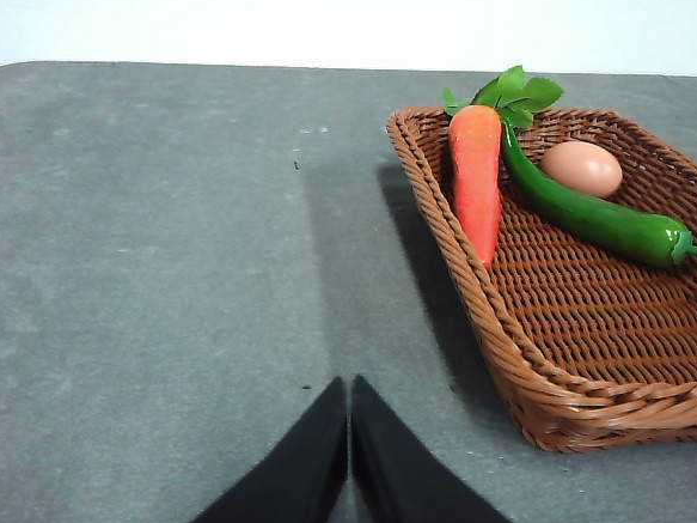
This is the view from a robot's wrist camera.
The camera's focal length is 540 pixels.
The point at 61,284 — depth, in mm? 323 mm
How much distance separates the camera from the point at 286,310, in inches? 12 in
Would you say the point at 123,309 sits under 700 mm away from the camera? yes
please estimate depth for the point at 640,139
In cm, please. 40 cm
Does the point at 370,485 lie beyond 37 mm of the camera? yes
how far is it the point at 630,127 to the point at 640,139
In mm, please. 16 mm
